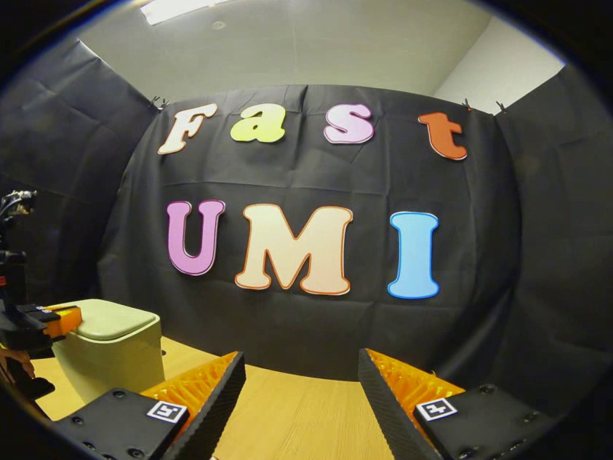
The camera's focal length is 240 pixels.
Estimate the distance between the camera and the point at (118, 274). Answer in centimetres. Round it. 80
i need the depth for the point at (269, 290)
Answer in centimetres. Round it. 70
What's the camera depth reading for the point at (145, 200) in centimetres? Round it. 86
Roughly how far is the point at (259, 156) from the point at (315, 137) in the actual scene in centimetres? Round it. 23
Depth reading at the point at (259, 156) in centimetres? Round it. 83
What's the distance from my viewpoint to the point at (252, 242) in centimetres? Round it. 75
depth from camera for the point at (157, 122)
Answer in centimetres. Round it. 97
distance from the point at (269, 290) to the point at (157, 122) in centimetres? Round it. 119
